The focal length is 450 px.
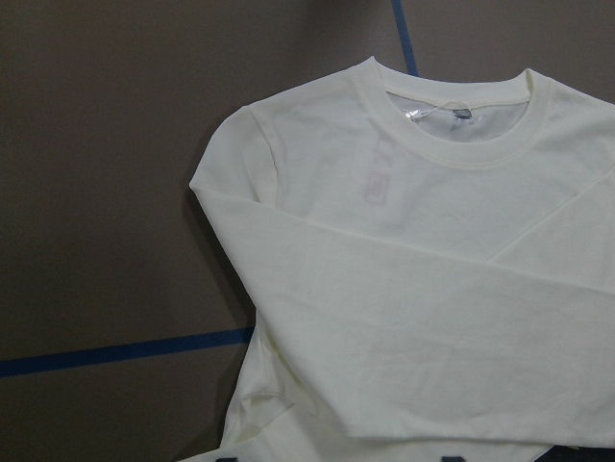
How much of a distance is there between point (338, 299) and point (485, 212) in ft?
0.515

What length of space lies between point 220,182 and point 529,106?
1.010 feet

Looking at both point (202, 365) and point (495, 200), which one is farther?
point (495, 200)

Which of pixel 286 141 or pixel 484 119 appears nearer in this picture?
pixel 286 141

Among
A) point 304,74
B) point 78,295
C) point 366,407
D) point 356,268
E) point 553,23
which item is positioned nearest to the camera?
point 78,295

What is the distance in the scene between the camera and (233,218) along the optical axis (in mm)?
335

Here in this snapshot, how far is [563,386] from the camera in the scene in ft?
1.174

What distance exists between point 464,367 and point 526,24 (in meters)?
0.358

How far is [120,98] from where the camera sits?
1.125 feet

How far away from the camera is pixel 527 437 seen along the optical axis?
0.339 m

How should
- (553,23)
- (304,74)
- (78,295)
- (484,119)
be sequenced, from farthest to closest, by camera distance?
1. (553,23)
2. (484,119)
3. (304,74)
4. (78,295)

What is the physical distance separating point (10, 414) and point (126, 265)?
0.368 feet

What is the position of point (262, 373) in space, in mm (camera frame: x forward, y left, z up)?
(311, 31, -97)

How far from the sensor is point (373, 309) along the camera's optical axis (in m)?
0.342

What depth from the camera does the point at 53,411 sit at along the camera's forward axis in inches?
10.93

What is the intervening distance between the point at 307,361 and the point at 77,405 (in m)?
0.151

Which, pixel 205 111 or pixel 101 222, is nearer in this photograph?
pixel 101 222

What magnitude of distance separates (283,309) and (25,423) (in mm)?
176

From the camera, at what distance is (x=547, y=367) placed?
359mm

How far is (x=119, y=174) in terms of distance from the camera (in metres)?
0.327

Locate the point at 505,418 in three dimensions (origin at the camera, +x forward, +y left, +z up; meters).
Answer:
(0.340, -0.151, -0.141)

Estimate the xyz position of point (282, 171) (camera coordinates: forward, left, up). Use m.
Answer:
(0.356, 0.020, 0.049)

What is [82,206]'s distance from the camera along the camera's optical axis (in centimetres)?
31.5
